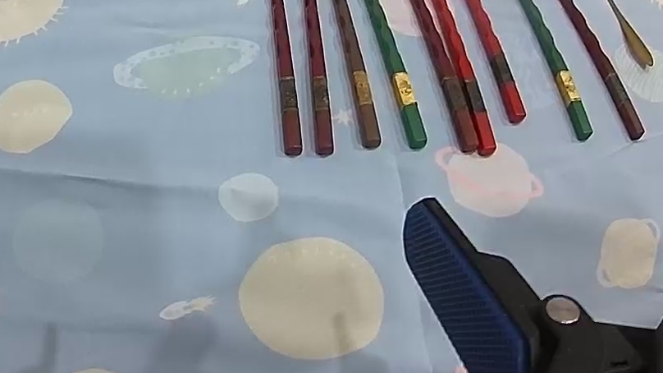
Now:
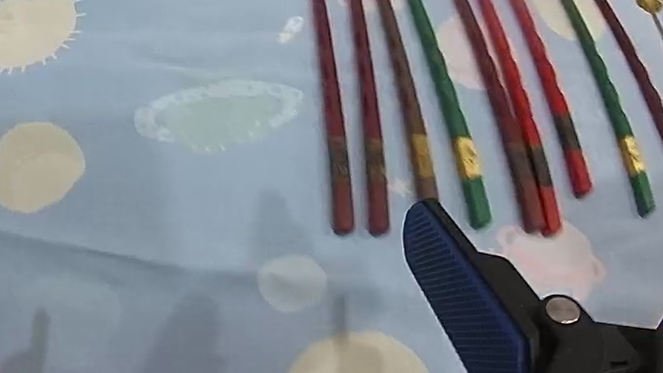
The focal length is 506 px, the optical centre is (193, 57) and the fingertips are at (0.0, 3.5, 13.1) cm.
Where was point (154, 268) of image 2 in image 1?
[131, 189]
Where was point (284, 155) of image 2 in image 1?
[241, 95]
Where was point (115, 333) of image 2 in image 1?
[98, 248]
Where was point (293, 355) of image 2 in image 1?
[252, 257]
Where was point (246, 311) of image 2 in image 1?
[210, 221]
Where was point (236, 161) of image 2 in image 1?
[200, 101]
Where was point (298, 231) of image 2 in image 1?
[254, 155]
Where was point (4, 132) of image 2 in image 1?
[2, 91]
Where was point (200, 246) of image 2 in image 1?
[170, 170]
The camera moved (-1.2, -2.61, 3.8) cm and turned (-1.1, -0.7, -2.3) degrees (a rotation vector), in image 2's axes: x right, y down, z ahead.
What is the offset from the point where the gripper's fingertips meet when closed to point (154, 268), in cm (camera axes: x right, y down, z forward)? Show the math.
Match in image 1: (131, 189)
Lens distortion: too large to triangulate
Depth by eye: about 17.7 cm
Right of the camera: about -1.5 cm
Down from the camera: about 7.8 cm
From the fingertips = (right, down, depth) - fingertips = (-1.5, 7.8, 17.7) - (0.0, 3.5, 13.1) = (-1.5, 4.3, 4.6) cm
Between the fingers? no
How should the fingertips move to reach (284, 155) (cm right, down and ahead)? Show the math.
Match in image 1: (241, 95)
Lens distortion: small
With the camera's turn undone = (241, 95) rotated by (1.1, 0.7, 2.3) degrees = (246, 87)
Shift in y = 87 - 155 = -68 px
Pixels from centre = 87 - 57 = 30 px
Depth = (focal length * move down - pixels from centre * move ahead) / shift = (506 * (-2.61) - 30 * 3.8) / (-68) = (-1320.66 - 114) / (-68) = -1434.66 / (-68) = 21.1 cm
Right of the camera: about 3.9 cm
Down from the camera: about 4.2 cm
From the fingertips = (right, down, depth) - fingertips = (3.9, 4.2, 21.1) - (0.0, 3.5, 13.1) = (3.9, 0.7, 8.0) cm
Between the fingers? no
